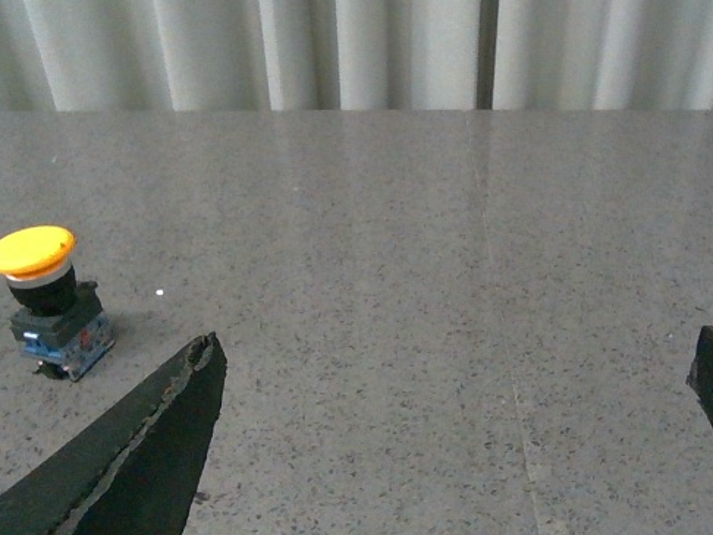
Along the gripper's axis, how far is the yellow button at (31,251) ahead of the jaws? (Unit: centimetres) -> 16.6
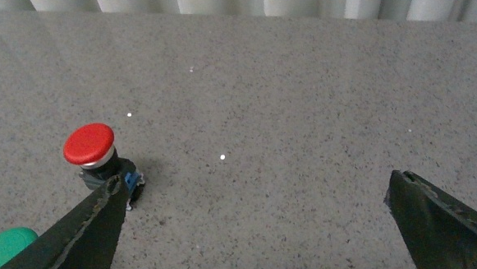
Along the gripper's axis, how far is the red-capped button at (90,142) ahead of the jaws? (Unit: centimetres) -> 12.3
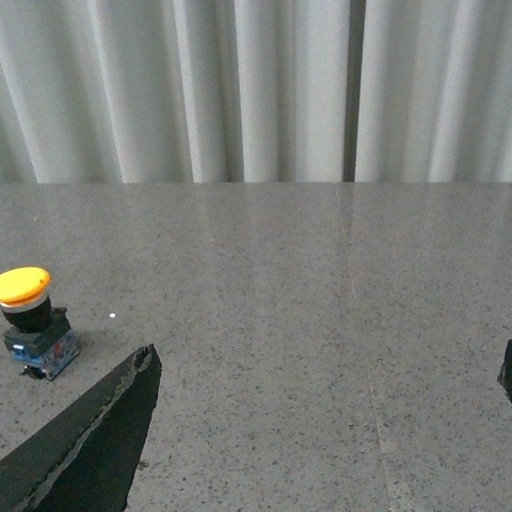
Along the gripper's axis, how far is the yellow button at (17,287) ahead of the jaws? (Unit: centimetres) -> 16.3
